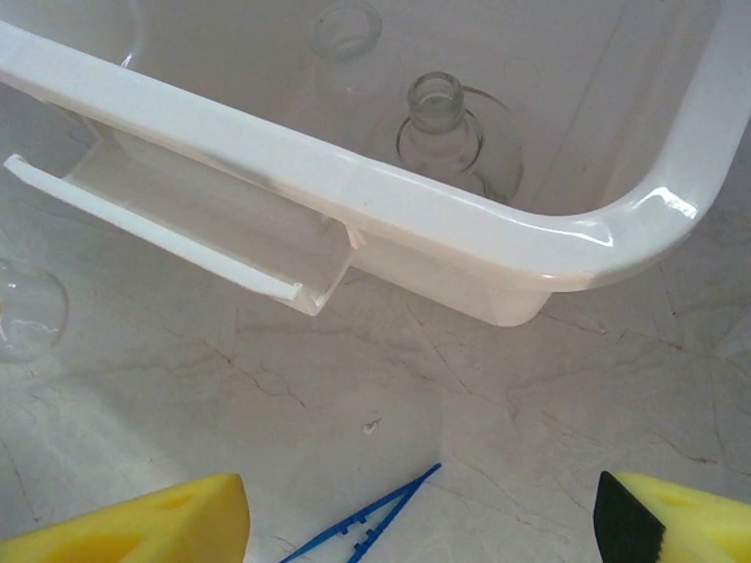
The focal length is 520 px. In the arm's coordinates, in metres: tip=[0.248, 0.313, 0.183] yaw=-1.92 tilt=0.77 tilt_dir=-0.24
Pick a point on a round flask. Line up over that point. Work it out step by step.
Round flask: pixel (443, 121)
Going straight down, the gripper lands at: (459, 480)
Error right in the image ~ 0.003 m
Error up in the image ~ 0.139 m
Image right, in the arm's axes = (cos(yaw), sin(yaw)) = (cos(-1.92), sin(-1.92)) = (-0.342, -0.940)
Image up, in the arm's axes = (-sin(yaw), cos(yaw)) = (0.940, -0.342)
Move = error right * image right + error up * image up = 0.003 * (-0.342, -0.940) + 0.139 * (0.940, -0.342) = (0.130, -0.050) m
New position = tip + move = (0.248, 0.313) + (0.130, -0.050) = (0.378, 0.263) m
Distance to move = sqrt(0.130**2 + (-0.050)**2) = 0.139 m
Lined up to begin with (within 0.02 m)? 0.139 >= 0.02, so no
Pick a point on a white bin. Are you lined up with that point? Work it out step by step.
White bin: pixel (433, 199)
Going straight down, the gripper lands at: (459, 480)
Error right in the image ~ 0.003 m
Error up in the image ~ 0.058 m
Image right, in the arm's axes = (cos(yaw), sin(yaw)) = (cos(-1.92), sin(-1.92)) = (-0.342, -0.940)
Image up, in the arm's axes = (-sin(yaw), cos(yaw)) = (0.940, -0.342)
Move = error right * image right + error up * image up = 0.003 * (-0.342, -0.940) + 0.058 * (0.940, -0.342) = (0.053, -0.023) m
New position = tip + move = (0.248, 0.313) + (0.053, -0.023) = (0.301, 0.290) m
Distance to move = sqrt(0.053**2 + (-0.023)**2) = 0.058 m
Lined up (within 0.02 m)? 0.058 >= 0.02, so no
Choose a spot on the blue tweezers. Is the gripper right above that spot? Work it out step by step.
Blue tweezers: pixel (365, 546)
Going straight down, the gripper lands at: (459, 480)
Error right in the image ~ -0.047 m
Error up in the image ~ -0.030 m
Image right, in the arm's axes = (cos(yaw), sin(yaw)) = (cos(-1.92), sin(-1.92)) = (-0.342, -0.940)
Image up, in the arm's axes = (-sin(yaw), cos(yaw)) = (0.940, -0.342)
Move = error right * image right + error up * image up = -0.047 * (-0.342, -0.940) + (-0.030) * (0.940, -0.342) = (-0.012, 0.054) m
New position = tip + move = (0.248, 0.313) + (-0.012, 0.054) = (0.236, 0.367) m
Distance to move = sqrt((-0.012)**2 + 0.054**2) = 0.055 m
Lined up (within 0.02 m)? 0.055 >= 0.02, so no
